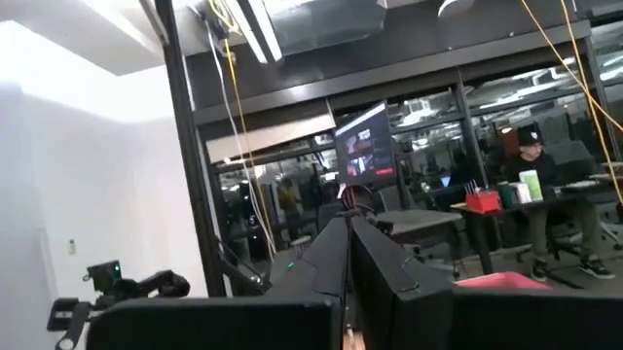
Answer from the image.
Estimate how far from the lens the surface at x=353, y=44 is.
I'd estimate 3.486 m.
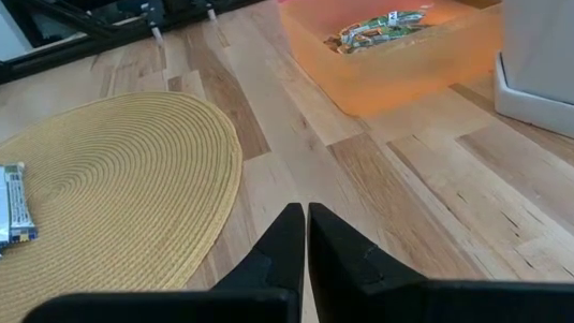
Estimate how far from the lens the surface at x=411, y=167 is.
I'd estimate 0.259 m.
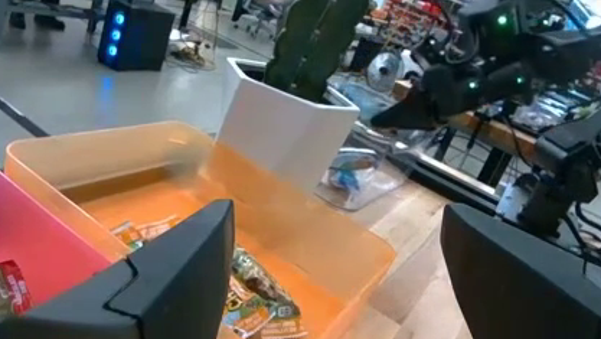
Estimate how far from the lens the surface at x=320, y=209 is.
I'd estimate 0.422 m.
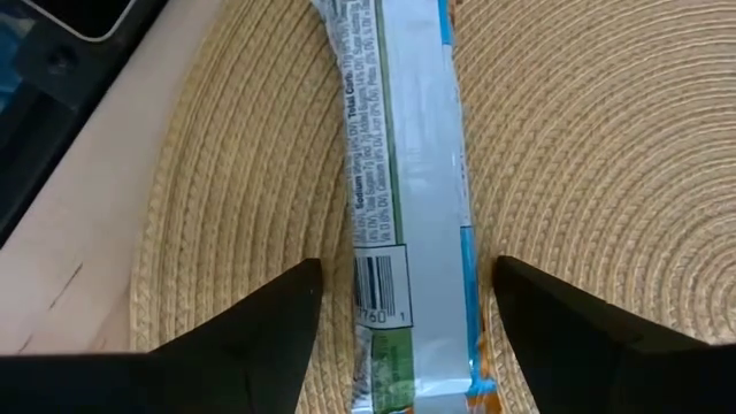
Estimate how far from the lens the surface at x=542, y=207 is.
I'd estimate 0.113 m.
